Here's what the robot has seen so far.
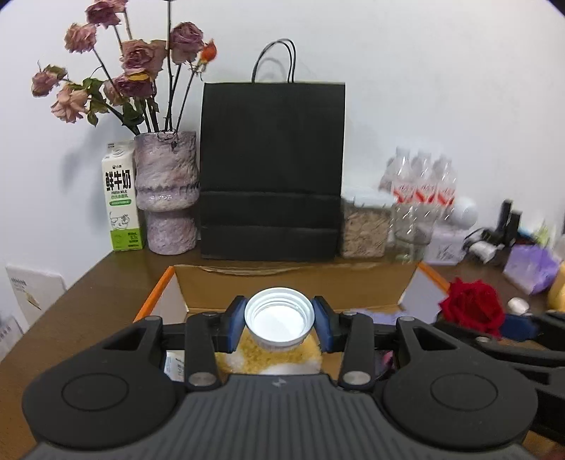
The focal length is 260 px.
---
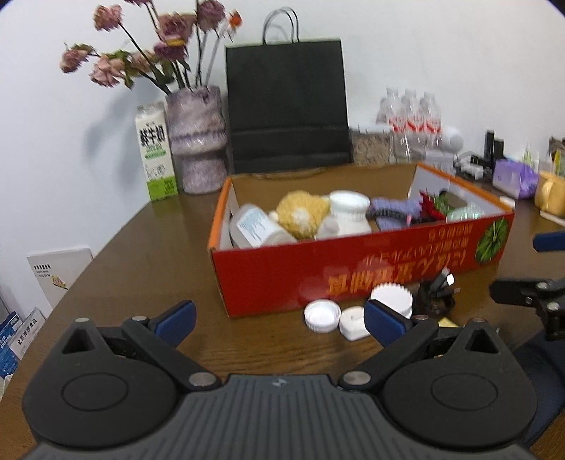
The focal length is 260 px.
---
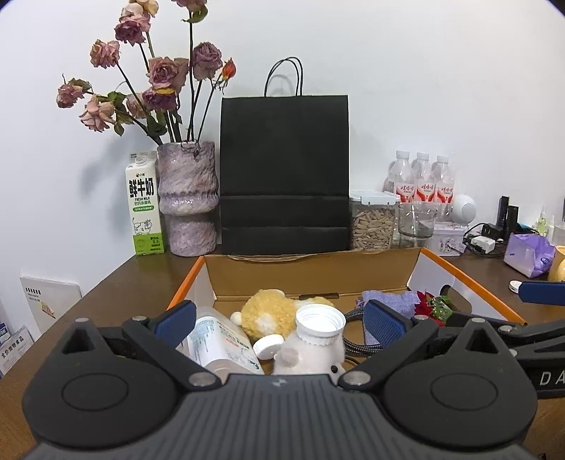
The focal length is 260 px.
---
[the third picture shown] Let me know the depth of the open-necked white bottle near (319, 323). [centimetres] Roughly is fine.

About 20cm.

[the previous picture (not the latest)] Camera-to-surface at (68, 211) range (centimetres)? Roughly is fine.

About 68cm.

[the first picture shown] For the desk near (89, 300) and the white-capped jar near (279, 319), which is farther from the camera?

The desk.

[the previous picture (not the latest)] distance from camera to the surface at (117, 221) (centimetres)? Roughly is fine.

About 72cm.

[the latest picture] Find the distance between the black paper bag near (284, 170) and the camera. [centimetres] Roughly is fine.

About 50cm.

